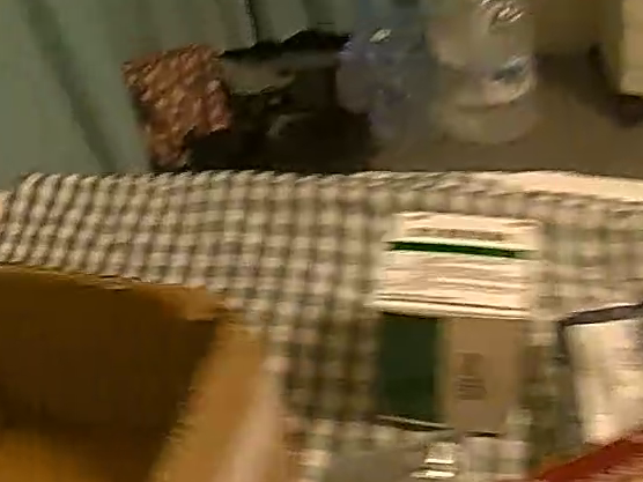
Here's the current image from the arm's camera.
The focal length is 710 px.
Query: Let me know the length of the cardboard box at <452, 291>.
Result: 11.3 centimeters
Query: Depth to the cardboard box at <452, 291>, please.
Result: 32.9 centimeters
